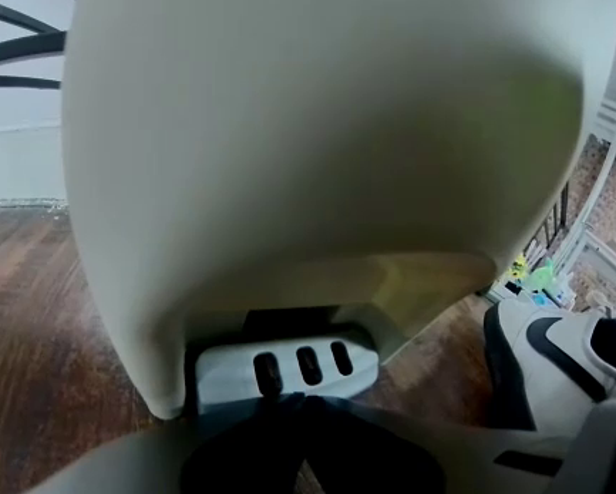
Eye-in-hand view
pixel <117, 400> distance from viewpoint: 0.071 m
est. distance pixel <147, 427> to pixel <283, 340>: 0.087 m
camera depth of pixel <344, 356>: 0.120 m
